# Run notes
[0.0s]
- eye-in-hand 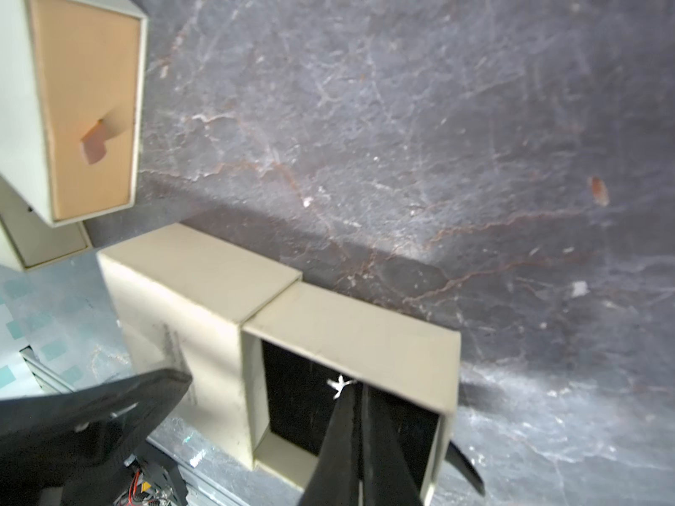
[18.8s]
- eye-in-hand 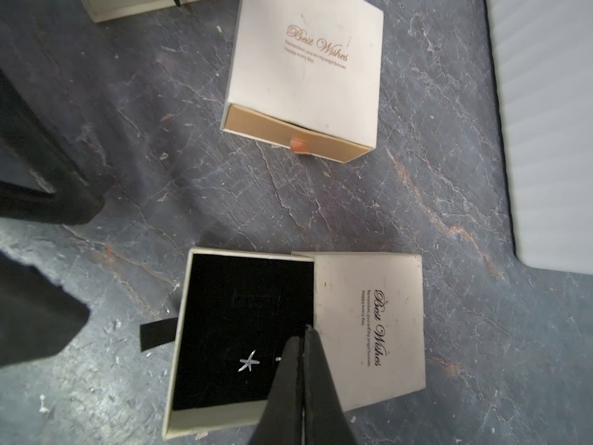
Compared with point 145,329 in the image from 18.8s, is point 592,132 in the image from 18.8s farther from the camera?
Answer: Yes
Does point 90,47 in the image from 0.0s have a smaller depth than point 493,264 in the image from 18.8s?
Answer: Yes
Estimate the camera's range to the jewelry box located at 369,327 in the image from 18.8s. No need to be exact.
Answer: About 14 centimeters
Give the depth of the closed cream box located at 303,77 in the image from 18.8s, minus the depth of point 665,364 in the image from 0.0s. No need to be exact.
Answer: 7 centimeters
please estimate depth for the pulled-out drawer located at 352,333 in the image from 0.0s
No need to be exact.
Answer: About 10 centimeters
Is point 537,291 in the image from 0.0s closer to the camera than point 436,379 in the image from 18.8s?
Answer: Yes
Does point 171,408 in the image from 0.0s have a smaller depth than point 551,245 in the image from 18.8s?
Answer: Yes
